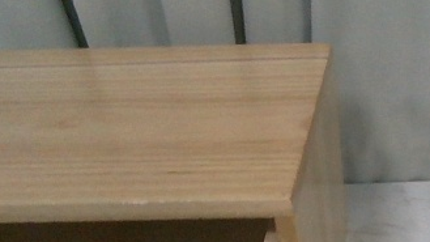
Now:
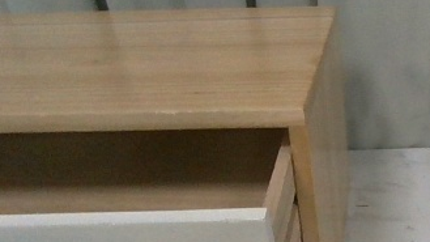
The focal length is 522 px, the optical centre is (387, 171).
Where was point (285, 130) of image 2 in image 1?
[271, 219]
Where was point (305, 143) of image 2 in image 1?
[293, 232]
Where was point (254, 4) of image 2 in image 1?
[243, 40]
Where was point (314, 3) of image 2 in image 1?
[307, 38]
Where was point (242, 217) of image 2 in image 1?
out of view
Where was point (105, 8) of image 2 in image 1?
[84, 41]
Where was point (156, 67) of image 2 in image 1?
[129, 131]
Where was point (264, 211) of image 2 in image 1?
out of view
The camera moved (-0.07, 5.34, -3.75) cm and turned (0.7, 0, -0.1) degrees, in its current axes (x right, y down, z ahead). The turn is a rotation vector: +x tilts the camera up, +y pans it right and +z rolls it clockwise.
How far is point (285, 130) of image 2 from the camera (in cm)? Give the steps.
In image 1: (271, 219)
Lens distortion: small
Without the rotation = (271, 219) rotated by (-0.7, 0, 0.1) degrees = (271, 225)
Shift in y = 225 - 130 = 95 px
Pixels from centre = 225 - 171 = 54 px
Depth = (focal length * move down - pixels from centre * move ahead) / shift = (522 * 5.34 - 54 * (-3.75)) / 95 = (2787.48 - (-202.5)) / 95 = 2989.98 / 95 = 31.5 cm
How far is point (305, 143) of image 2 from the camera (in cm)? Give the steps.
In image 1: (293, 232)
Lens distortion: small
Without the rotation = (293, 232) rotated by (-0.7, 0, 0.1) degrees = (293, 238)
Shift in y = 238 - 143 = 95 px
Pixels from centre = 238 - 171 = 67 px
Depth = (focal length * move down - pixels from centre * move ahead) / shift = (522 * 5.34 - 67 * (-3.75)) / 95 = (2787.48 - (-251.25)) / 95 = 3038.73 / 95 = 32.0 cm
